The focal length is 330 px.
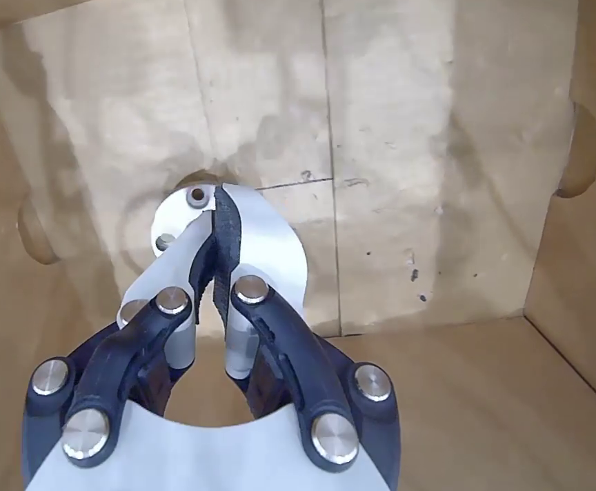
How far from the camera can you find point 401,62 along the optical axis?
155 millimetres

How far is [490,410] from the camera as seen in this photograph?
0.19 m

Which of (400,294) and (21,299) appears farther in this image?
(400,294)

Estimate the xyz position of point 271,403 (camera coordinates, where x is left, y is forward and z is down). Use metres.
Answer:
(0.007, 0.082, 0.038)

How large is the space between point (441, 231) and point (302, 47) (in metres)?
0.13

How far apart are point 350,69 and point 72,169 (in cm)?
15.8

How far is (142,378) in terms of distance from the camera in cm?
7.1

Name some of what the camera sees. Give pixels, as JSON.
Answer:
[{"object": "small white disc", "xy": [178, 217]}]

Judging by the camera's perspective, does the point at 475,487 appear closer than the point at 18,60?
No

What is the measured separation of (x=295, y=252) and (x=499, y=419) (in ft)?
0.52

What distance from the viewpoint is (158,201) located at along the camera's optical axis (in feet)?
0.58

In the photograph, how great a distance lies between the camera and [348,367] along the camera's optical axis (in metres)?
0.08

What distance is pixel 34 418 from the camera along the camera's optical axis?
5.7 cm

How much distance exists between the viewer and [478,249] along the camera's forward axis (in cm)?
21.0

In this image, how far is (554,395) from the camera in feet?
0.63

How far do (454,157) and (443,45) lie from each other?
5.6cm

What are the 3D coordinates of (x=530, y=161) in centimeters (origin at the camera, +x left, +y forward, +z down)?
(-12.0, 18.6, -4.4)

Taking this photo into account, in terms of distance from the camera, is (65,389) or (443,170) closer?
(65,389)
